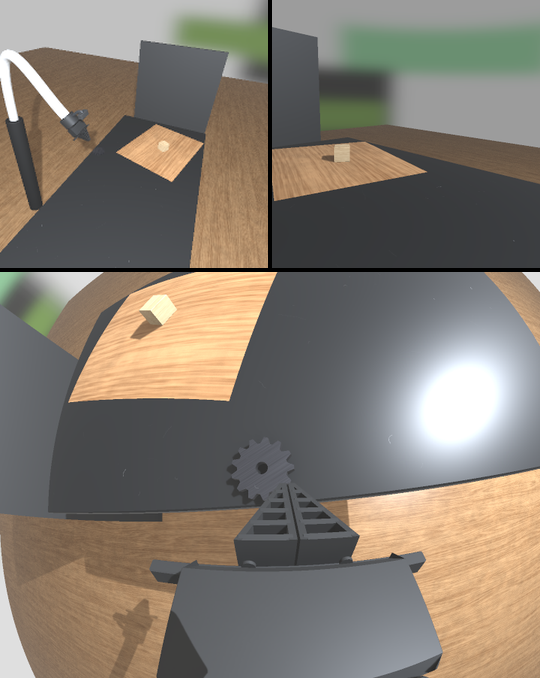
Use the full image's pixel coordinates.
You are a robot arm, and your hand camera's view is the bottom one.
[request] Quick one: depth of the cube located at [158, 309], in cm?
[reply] 25.6cm.
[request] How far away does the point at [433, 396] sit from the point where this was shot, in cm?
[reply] 18.6cm.
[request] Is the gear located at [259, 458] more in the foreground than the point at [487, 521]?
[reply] Yes.
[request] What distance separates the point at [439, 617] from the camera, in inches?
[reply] 26.5in.
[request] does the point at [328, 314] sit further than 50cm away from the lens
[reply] No.
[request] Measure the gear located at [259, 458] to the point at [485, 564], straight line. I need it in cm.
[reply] 122.4cm.
